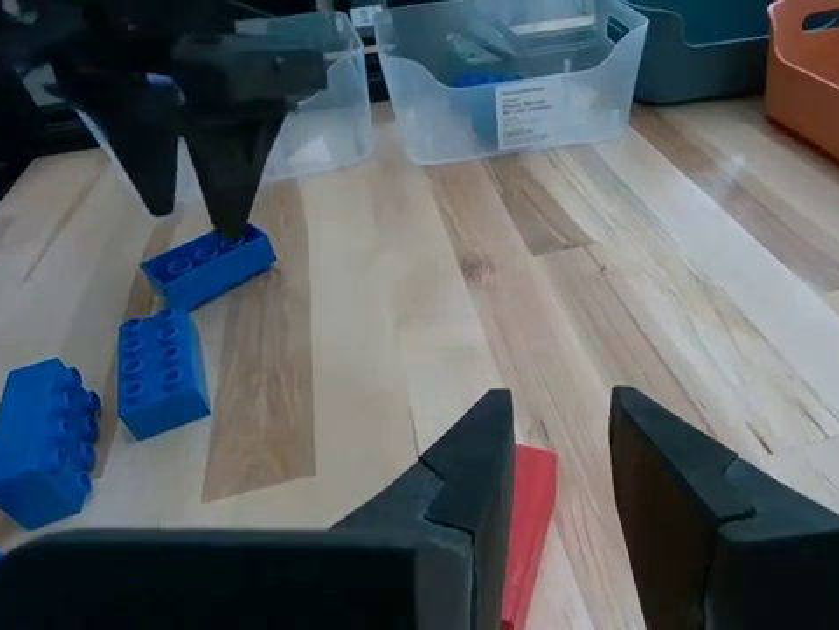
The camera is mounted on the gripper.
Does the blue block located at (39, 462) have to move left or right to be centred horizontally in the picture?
right

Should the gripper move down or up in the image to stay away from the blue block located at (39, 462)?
up

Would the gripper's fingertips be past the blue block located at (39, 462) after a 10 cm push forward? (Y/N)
Y

